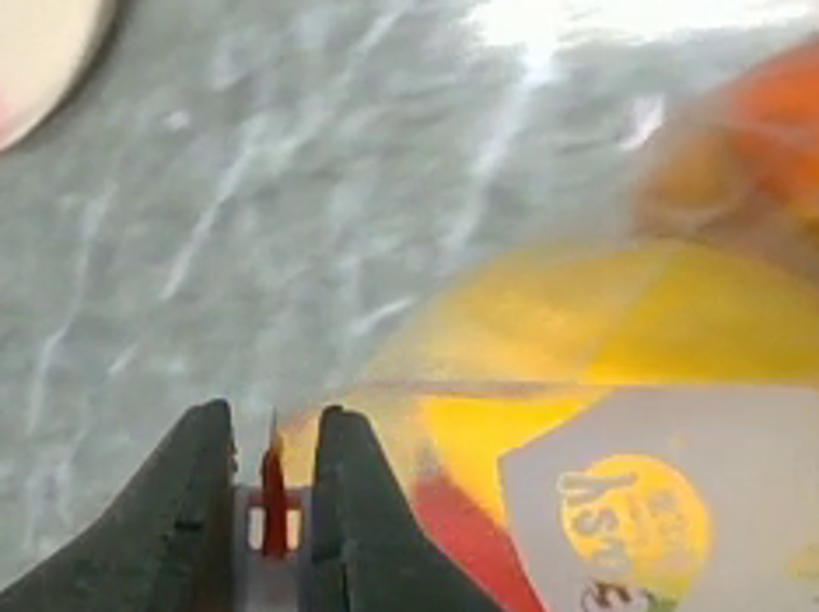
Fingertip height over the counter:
26 centimeters
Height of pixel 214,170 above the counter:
0 centimeters
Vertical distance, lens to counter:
37 centimeters
